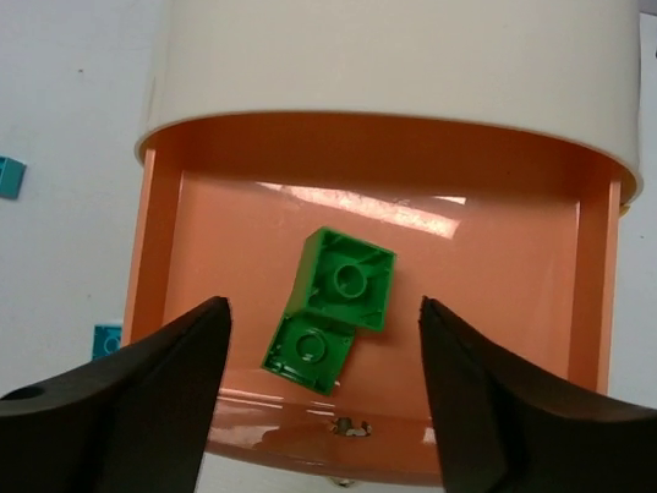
What is the distance between the camera and the spot at pixel <40, 321>? Give it in mm. Digits only. 415
Tell me the distance from the camera to the cream cabinet @ <394, 42>. Give it in mm. Digits only. 141
Depth to the spot at pixel <307, 450>, please. Give it in mm. Digits only. 172
Camera distance of the spot at pixel <576, 246>? Give it in mm. Digits only. 201
The spot at pixel <534, 177> — depth? Give it in mm. Digits only. 203
